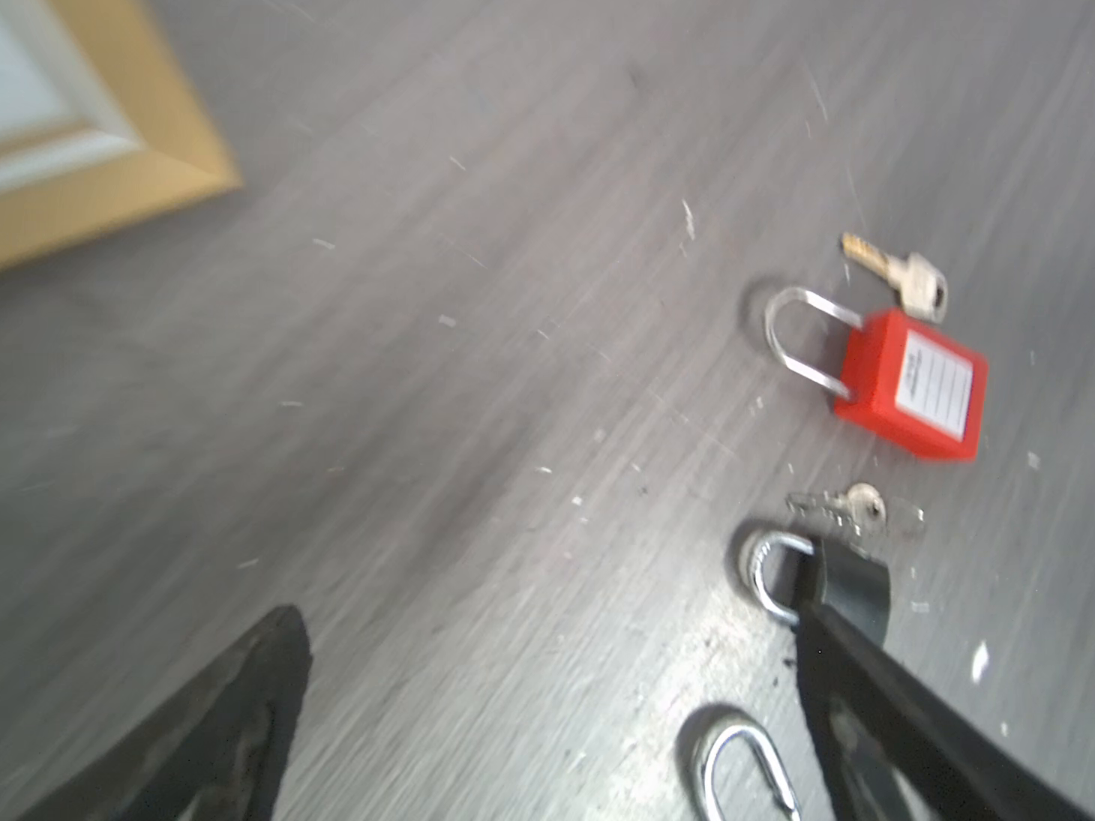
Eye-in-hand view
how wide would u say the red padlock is 4.2 cm
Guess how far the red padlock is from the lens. 18.2 cm
